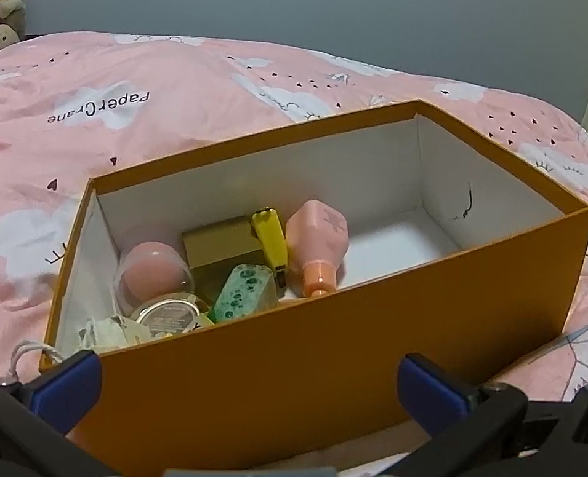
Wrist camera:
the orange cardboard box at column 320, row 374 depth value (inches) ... 8.7
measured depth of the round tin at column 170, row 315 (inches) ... 13.2
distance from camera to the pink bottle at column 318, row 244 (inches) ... 14.4
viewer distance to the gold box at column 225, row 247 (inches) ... 14.6
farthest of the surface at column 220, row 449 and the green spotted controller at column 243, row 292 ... green spotted controller at column 243, row 292
